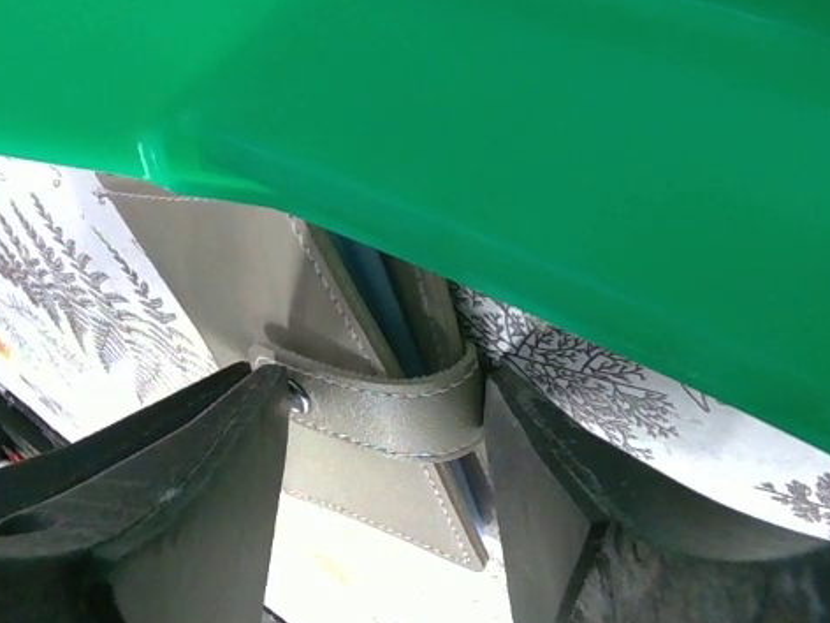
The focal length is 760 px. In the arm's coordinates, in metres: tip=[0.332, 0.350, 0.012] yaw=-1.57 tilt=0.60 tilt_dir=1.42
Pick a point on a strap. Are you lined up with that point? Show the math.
Strap: at (414, 417)
Where the gripper would land if lowered vertically: (388, 378)
Offset right in the image: about 0.010 m
Offset up in the image: about 0.002 m
Image right, in the arm's axes = (cos(yaw), sin(yaw)) = (cos(-1.57), sin(-1.57)) = (0.001, -1.000)
Image up, in the arm's axes = (-sin(yaw), cos(yaw)) = (1.000, 0.001)
Move = offset right * image right + offset up * image up = 0.010 * (0.001, -1.000) + 0.002 * (1.000, 0.001) = (0.002, -0.010) m
New position = tip + move = (0.332, 0.350) + (0.002, -0.010) = (0.334, 0.340) m
Distance to move = sqrt(0.002^2 + (-0.010)^2) = 0.010 m
Lined up (within 0.02 m)? 0.010 < 0.02, so yes
